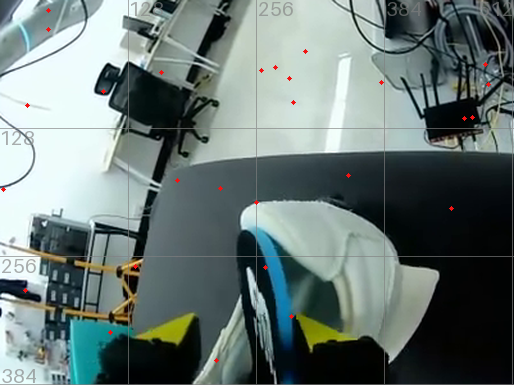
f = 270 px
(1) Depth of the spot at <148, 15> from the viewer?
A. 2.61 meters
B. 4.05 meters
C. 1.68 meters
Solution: A
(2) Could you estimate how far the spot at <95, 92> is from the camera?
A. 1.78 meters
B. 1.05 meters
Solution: A
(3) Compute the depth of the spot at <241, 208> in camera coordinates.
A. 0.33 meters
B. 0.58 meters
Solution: A
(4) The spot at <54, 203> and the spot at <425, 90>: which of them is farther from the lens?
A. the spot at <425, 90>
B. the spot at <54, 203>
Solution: B
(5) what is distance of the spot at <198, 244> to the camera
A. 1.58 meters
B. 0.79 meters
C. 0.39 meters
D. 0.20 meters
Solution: C
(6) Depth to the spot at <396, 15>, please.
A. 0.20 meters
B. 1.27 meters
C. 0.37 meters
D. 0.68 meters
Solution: D
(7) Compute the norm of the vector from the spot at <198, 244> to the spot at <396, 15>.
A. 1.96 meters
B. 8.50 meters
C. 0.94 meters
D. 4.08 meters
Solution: C
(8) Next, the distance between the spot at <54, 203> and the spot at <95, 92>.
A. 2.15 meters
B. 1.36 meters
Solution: B
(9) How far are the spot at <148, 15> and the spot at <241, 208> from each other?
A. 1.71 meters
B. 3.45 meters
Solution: B
